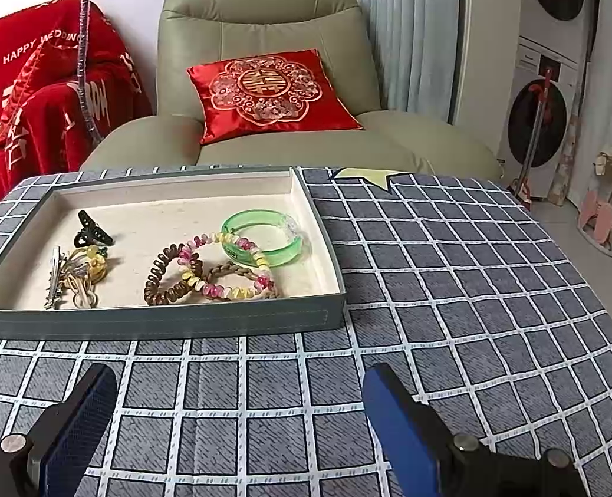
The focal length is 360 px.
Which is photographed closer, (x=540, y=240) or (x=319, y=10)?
(x=540, y=240)

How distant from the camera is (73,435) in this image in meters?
0.063

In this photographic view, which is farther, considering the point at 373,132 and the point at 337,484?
the point at 373,132

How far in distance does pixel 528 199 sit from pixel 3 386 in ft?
5.806

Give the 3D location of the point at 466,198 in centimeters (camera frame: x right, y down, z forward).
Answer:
(22.2, -6.9, 46.1)

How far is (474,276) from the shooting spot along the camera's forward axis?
1.069 feet

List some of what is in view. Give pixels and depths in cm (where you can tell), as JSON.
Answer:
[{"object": "grey tray", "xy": [154, 322], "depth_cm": 22.0}, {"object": "red cushion", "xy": [269, 92], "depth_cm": 89.8}, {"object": "green armchair", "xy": [260, 18], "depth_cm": 107.6}, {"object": "checked tablecloth", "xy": [248, 460], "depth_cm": 17.2}, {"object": "brown beaded bracelet", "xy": [168, 283]}, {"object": "green bangle", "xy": [263, 236]}]

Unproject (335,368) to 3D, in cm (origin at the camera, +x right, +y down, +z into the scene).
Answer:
(2.1, 7.8, 23.1)

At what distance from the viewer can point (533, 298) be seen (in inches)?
12.09

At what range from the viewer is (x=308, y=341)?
0.815 feet

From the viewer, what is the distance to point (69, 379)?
19.3 centimetres

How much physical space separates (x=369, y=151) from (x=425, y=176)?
303mm

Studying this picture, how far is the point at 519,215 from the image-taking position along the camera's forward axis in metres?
0.445

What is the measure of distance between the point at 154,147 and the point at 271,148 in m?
0.255

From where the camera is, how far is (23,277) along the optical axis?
0.855 feet

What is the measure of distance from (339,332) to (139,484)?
168 millimetres

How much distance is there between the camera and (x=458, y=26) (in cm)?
95.7

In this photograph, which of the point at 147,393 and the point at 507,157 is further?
the point at 507,157
